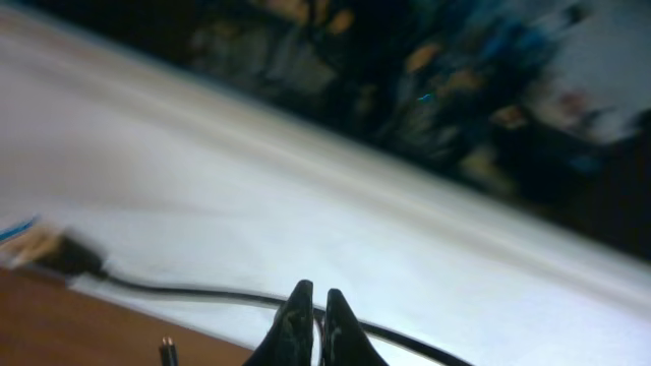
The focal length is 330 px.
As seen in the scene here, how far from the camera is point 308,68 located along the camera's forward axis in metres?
0.401

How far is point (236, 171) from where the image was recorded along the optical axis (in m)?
0.345

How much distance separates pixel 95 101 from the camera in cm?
31.9

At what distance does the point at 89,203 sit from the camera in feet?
1.303

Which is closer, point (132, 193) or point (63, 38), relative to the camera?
point (63, 38)

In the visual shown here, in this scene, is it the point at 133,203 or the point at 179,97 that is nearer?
the point at 179,97

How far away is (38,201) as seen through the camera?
0.405m

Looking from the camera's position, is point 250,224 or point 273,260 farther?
point 273,260

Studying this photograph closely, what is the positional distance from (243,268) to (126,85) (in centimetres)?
25.2

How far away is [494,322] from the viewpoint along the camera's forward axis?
43.9 cm

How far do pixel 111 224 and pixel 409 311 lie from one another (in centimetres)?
40.3

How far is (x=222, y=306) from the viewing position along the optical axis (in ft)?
1.602

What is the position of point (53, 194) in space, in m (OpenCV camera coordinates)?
(-0.331, 0.013, 0.395)

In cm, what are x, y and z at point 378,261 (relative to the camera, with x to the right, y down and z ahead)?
(6.2, 9.4, 39.7)

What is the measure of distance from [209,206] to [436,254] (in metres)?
0.267

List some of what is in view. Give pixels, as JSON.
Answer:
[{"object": "thicker black wire", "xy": [203, 292]}]

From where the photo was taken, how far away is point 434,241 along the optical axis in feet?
1.208
